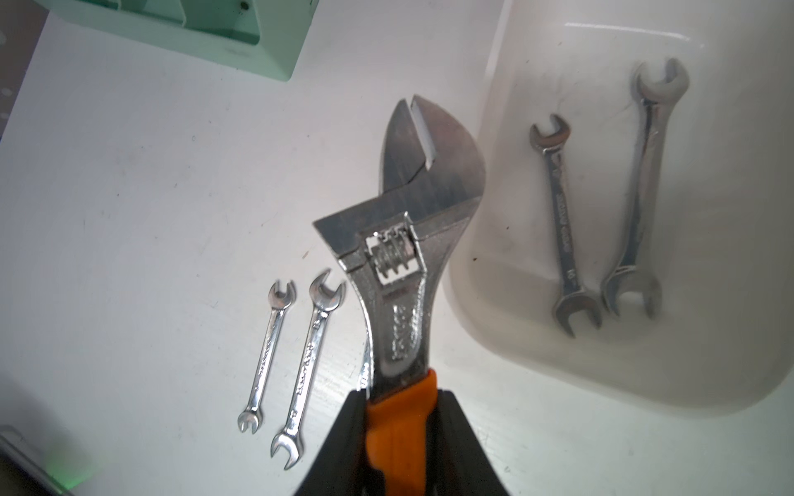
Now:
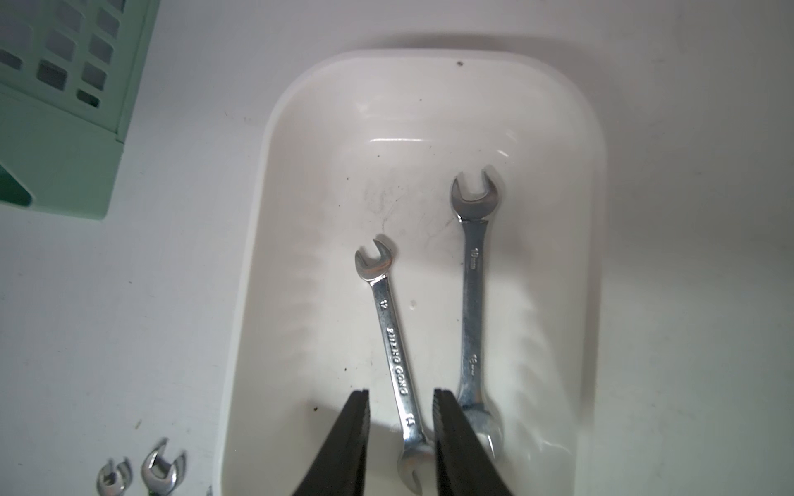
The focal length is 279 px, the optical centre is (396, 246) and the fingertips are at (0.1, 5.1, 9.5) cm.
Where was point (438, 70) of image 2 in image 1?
out of view
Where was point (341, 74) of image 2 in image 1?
out of view
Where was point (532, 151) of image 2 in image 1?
[728, 43]
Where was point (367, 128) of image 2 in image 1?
[558, 14]
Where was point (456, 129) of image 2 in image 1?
[653, 19]
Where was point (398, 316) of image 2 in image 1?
[566, 186]
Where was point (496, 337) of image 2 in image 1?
[664, 211]
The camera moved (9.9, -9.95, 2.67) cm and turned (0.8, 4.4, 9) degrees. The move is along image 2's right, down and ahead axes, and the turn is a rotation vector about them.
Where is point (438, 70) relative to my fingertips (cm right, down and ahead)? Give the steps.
Same point in image 1: out of view, so can't triangulate
Depth by eye ≈ 14.9 cm
Right of the camera ≈ 2.3 cm
Down from the camera ≈ -8.8 cm
From the fingertips = (right, down, depth) − fingertips = (2.3, -8.8, 14.9) − (0.1, 5.1, 9.5) = (2.2, -13.9, 5.4) cm
Would closing now pinch that exact spot? no
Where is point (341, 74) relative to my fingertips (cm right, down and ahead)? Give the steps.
Same point in image 1: out of view, so can't triangulate
Depth by eye ≈ 14.5 cm
Right of the camera ≈ -2.9 cm
Down from the camera ≈ -8.4 cm
From the fingertips = (right, down, depth) − fingertips = (-2.9, -8.4, 14.5) − (0.1, 5.1, 9.5) = (-3.0, -13.5, 5.0) cm
Would closing now pinch that exact spot? no
